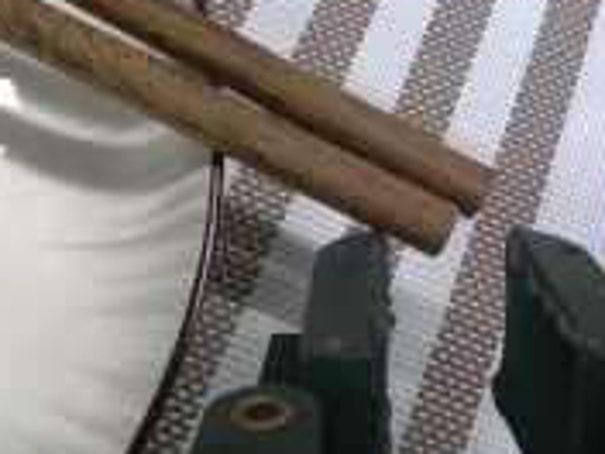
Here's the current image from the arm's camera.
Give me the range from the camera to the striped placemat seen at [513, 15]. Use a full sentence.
The camera is separated from the striped placemat seen at [513, 15] by 6.3 inches.
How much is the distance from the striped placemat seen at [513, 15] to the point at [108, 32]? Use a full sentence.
A string stretched from the striped placemat seen at [513, 15] to the point at [108, 32] would measure 3.9 inches.
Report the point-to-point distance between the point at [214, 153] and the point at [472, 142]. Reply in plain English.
Straight-line distance, the point at [214, 153] to the point at [472, 142]: 2.9 inches.
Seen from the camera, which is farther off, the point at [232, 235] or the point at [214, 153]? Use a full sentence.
Between the point at [214, 153] and the point at [232, 235], the one that lies farther from the camera is the point at [232, 235].
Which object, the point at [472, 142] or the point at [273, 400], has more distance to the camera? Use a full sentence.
Between the point at [273, 400] and the point at [472, 142], the one that lies farther from the camera is the point at [472, 142].
